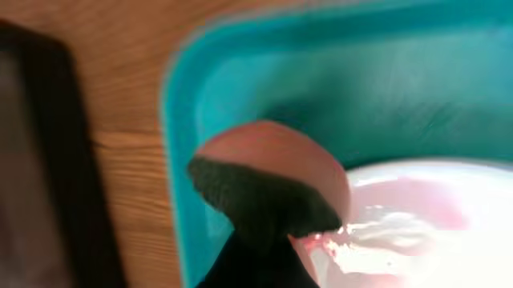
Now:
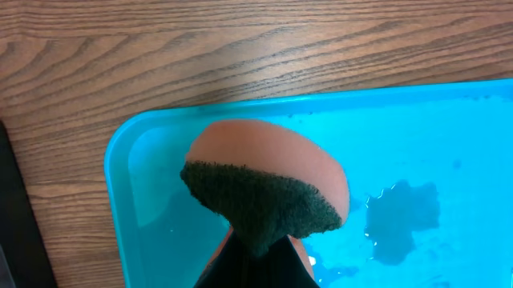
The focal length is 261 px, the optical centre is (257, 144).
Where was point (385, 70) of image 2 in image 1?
out of view
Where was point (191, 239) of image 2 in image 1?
hidden
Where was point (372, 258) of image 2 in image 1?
out of view
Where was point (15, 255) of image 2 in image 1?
[69, 208]
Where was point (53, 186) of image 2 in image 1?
[117, 135]
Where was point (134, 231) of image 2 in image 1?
[198, 206]
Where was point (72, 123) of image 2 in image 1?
[136, 54]
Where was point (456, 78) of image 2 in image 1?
out of view
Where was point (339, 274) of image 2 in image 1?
out of view
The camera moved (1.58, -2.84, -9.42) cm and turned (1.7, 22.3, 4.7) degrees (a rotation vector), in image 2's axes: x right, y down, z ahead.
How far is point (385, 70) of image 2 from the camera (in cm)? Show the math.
Match in image 1: out of view, so can't triangulate
Depth by eye ≈ 24.2 cm
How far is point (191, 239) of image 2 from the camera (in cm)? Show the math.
Match in image 1: hidden, so can't triangulate
Depth by eye ≈ 24.8 cm
